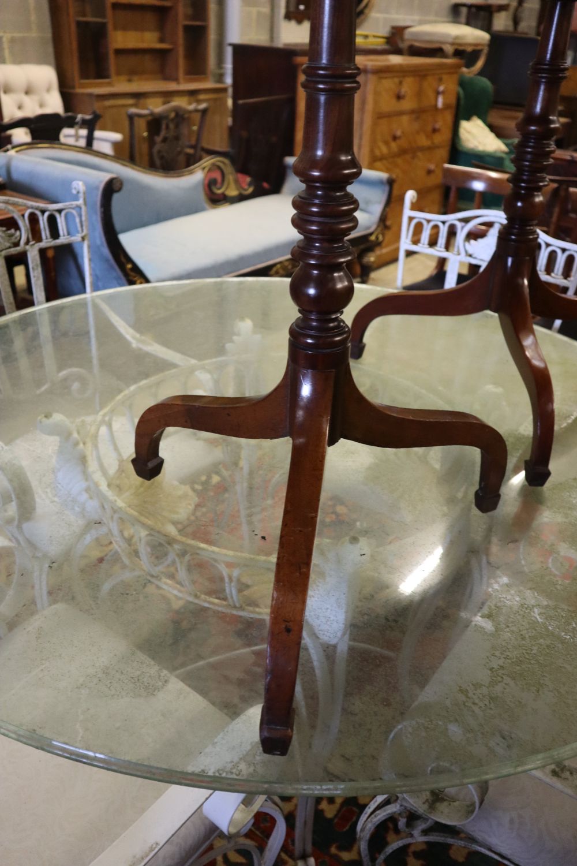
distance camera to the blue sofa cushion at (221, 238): 4.3 metres
